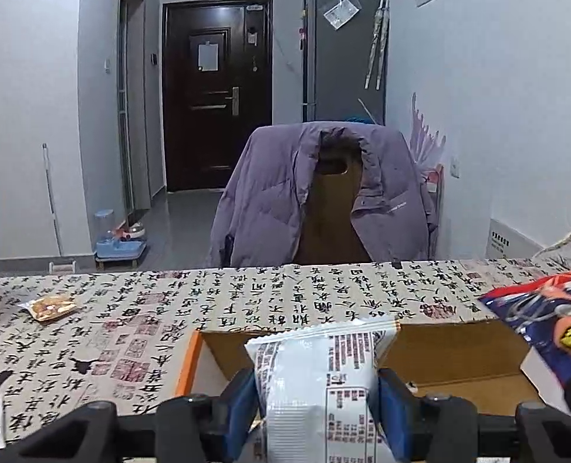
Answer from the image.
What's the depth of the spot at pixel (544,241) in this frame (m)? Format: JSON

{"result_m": 1.21}

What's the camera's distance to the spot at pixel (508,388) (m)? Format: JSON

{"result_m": 0.35}

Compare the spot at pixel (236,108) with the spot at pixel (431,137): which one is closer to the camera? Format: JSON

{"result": "spot at pixel (431,137)"}

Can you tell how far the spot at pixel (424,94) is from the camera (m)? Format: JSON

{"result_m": 2.21}

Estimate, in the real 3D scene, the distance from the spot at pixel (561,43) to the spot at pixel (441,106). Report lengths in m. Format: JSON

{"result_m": 0.96}

